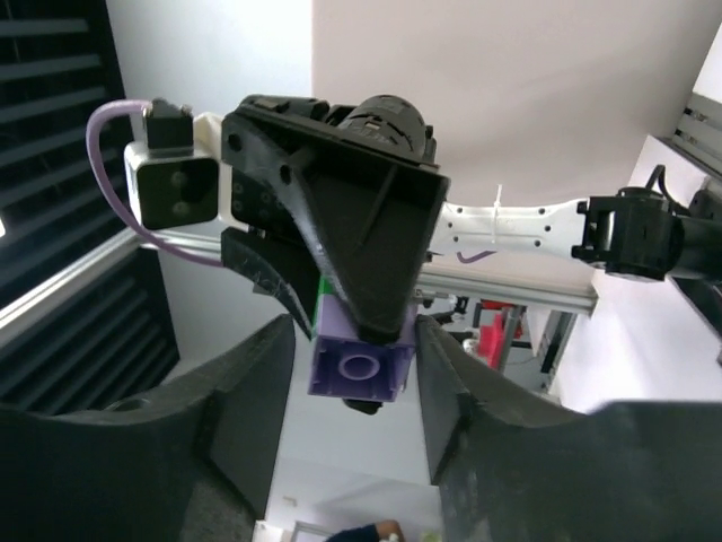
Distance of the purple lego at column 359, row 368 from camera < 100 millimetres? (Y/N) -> N
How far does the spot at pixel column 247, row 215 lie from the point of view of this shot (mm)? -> In this image, the depth of the spot at pixel column 247, row 215 is roughly 227 millimetres.
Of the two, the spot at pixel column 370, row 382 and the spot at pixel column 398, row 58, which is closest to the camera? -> When the spot at pixel column 370, row 382 and the spot at pixel column 398, row 58 are compared by distance to the camera, the closer is the spot at pixel column 370, row 382.
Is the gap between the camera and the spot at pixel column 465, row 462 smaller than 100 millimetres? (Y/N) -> Y
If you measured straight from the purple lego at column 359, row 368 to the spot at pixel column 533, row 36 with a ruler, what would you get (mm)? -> A straight line from the purple lego at column 359, row 368 to the spot at pixel column 533, row 36 would be 651 millimetres long.
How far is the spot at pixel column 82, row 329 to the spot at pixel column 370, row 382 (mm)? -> A straight line from the spot at pixel column 82, row 329 to the spot at pixel column 370, row 382 would be 3623 millimetres long.
